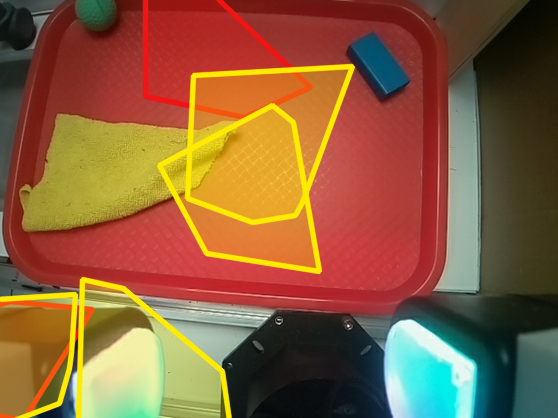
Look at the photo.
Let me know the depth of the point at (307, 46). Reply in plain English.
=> Looking through the camera, the point at (307, 46) is about 35.6cm away.
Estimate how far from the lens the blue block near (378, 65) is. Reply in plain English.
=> The range from the camera to the blue block near (378, 65) is 34.2cm.
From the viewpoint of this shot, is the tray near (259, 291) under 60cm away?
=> yes
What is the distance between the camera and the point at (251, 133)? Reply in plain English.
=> The camera sees the point at (251, 133) at a depth of 34.1cm.
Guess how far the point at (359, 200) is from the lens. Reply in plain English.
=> Measured from the camera, the point at (359, 200) is 33.9cm away.
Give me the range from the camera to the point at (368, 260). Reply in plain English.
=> The point at (368, 260) has a depth from the camera of 33.1cm.
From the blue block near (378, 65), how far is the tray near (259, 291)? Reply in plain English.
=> Measured in 3D, the distance from the blue block near (378, 65) to the tray near (259, 291) is 27.6cm.
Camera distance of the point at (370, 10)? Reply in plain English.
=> The camera sees the point at (370, 10) at a depth of 35.1cm.
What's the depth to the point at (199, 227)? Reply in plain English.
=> The z-distance from the camera to the point at (199, 227) is 32.8cm.
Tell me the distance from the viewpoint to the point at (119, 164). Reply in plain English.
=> Relative to the camera, the point at (119, 164) sits at a depth of 33.2cm.
